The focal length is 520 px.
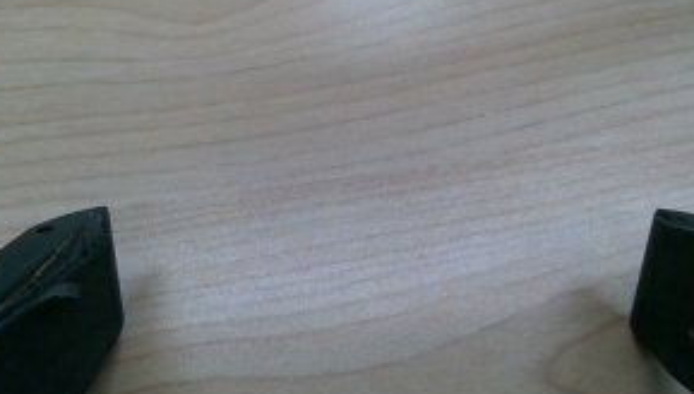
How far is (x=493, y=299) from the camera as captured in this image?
9.9 centimetres

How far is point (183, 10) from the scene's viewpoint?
0.421 ft

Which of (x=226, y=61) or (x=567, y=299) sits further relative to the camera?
(x=226, y=61)

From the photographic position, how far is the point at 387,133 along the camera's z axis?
0.375 feet

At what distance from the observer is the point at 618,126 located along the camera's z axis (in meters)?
0.117

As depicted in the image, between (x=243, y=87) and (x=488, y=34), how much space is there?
0.196ft

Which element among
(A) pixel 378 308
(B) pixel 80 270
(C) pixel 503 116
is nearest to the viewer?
(B) pixel 80 270

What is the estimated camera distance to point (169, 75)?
0.119 metres

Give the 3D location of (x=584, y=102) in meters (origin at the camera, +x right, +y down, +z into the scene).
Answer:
(0.053, -0.021, 0.120)

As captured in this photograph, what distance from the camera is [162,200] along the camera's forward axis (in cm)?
10.6

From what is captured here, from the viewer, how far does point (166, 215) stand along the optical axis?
4.10 inches

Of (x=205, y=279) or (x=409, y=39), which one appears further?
(x=409, y=39)

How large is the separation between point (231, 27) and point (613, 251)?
0.098 meters

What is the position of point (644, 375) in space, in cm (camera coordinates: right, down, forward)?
(5.3, 3.2, 9.3)

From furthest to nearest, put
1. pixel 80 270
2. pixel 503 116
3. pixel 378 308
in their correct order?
1. pixel 503 116
2. pixel 378 308
3. pixel 80 270

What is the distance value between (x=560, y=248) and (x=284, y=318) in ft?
0.182

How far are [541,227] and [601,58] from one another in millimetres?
48

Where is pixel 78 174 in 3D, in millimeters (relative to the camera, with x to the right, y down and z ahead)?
(-57, -5, 107)

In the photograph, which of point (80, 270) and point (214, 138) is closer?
point (80, 270)

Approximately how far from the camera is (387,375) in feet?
0.301

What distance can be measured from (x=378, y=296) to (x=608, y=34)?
0.283ft

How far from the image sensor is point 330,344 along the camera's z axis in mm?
94

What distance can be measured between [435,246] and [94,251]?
6.2 centimetres
